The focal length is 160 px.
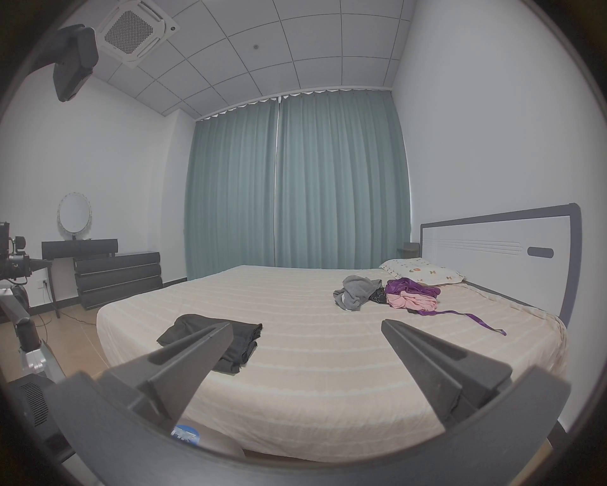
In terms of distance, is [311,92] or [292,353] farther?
[311,92]

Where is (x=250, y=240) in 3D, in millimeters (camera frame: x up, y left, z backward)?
(33, 703, -2132)

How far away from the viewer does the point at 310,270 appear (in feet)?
5.33

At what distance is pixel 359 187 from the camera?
1.85 meters

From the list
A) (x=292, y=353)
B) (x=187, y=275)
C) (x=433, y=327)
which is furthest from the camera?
(x=187, y=275)

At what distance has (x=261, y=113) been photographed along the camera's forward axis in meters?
2.04

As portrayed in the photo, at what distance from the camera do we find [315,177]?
6.364 ft

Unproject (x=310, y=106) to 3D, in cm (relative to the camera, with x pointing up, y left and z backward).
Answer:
(194.8, -10.4, -191.3)

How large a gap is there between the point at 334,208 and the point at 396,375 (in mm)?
1787

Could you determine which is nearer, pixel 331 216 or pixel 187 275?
pixel 331 216

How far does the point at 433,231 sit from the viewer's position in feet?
4.06

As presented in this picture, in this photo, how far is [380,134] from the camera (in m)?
1.76

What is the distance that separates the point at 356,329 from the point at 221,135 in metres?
3.01

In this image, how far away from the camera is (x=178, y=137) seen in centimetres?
198.9

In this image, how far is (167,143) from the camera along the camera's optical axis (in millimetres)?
1862

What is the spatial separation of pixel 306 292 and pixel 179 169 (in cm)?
278.9

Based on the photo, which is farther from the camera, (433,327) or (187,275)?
(187,275)

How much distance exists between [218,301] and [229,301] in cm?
5.7

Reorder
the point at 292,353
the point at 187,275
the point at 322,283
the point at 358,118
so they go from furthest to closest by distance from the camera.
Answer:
the point at 187,275 → the point at 358,118 → the point at 322,283 → the point at 292,353

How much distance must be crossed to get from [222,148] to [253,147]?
0.57 meters

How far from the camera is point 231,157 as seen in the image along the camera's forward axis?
2148 millimetres

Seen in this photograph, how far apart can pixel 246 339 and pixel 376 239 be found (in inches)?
70.69

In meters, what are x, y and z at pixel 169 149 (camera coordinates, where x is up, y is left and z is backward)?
(1.463, 2.074, -1.883)
